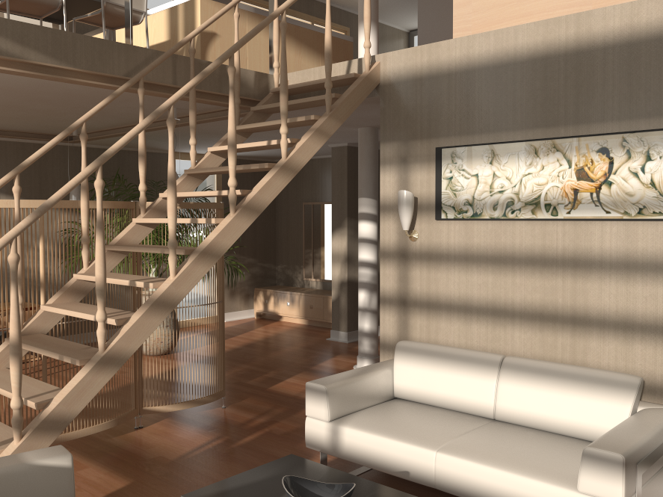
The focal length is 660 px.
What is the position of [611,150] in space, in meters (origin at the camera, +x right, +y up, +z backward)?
(1.56, 0.55, -3.74)

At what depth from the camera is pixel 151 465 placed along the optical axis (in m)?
4.08

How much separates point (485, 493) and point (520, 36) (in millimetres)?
2652

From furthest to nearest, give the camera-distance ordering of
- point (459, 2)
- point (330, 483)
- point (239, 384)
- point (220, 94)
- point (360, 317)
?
point (360, 317) > point (239, 384) > point (220, 94) > point (459, 2) > point (330, 483)

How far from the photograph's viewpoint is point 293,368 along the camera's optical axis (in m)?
6.69

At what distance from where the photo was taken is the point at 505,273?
13.8 feet

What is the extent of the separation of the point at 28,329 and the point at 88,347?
60 centimetres

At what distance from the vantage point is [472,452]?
3237 mm

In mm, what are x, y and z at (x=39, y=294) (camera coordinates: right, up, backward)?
(-3359, -533, -7534)

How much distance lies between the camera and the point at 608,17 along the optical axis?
12.2 ft

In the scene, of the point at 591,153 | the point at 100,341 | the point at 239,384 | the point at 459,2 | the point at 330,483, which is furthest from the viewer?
the point at 239,384

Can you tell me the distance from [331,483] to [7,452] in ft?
4.78

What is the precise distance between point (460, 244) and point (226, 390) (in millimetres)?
2614

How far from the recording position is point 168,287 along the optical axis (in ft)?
11.4

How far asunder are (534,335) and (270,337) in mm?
4755

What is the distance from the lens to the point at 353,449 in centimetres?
362

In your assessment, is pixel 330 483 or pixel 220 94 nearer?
pixel 330 483

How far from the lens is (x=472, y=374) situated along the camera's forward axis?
12.6ft

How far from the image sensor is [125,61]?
442cm

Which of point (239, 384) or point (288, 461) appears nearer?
point (288, 461)

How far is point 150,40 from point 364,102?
2.81 m

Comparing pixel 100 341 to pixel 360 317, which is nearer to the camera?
pixel 100 341

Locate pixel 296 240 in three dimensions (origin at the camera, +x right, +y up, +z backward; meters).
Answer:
(-0.53, 0.13, -10.06)
